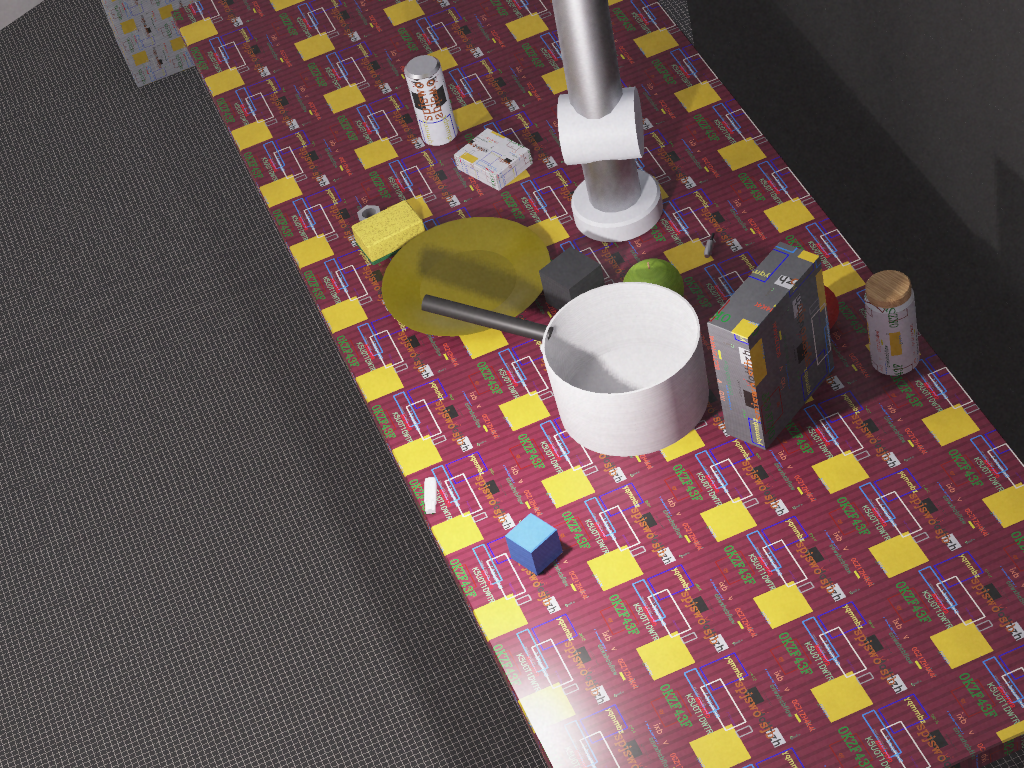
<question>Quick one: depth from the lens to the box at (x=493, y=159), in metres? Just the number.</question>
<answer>3.40</answer>
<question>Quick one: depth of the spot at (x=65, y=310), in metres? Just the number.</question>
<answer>4.51</answer>
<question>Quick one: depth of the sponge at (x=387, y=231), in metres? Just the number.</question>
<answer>3.32</answer>
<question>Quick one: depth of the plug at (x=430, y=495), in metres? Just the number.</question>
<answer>2.99</answer>
